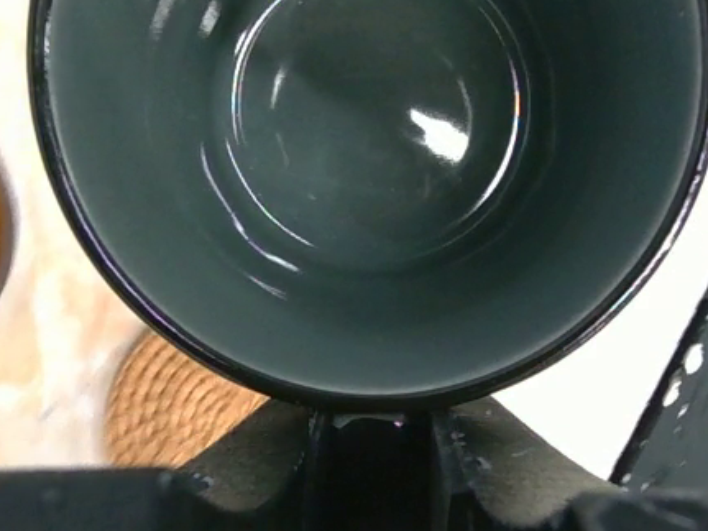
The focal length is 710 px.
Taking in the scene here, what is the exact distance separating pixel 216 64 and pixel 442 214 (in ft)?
0.16

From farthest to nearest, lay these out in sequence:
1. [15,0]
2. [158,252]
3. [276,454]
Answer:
[15,0], [158,252], [276,454]

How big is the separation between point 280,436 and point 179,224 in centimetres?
4.1

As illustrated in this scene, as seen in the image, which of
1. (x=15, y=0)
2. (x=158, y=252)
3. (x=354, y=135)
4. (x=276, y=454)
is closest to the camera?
(x=276, y=454)

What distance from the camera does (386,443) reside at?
107 millimetres

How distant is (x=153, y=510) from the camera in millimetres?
41

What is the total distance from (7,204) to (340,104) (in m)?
0.19

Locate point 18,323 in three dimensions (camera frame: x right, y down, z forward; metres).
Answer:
(-0.129, 0.022, 0.279)

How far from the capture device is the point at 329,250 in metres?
0.13

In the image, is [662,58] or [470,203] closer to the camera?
[662,58]

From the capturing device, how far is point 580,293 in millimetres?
100

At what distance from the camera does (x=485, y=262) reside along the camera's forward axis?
0.12m

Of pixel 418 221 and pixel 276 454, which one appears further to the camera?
pixel 418 221

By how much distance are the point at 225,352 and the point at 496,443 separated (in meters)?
0.04

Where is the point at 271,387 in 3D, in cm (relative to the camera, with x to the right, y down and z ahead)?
(-1.1, 1.7, 9.8)

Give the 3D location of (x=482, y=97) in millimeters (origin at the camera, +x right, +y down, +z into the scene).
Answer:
(24, -31, 130)

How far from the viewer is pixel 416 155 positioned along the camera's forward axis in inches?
5.20

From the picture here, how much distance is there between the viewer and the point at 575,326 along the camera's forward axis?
0.10 meters

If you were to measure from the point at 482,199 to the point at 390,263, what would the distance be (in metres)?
0.02

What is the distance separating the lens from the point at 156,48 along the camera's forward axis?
0.373 ft

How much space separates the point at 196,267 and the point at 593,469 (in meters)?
0.07

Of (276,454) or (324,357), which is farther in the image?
(324,357)

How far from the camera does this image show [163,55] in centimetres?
11.5
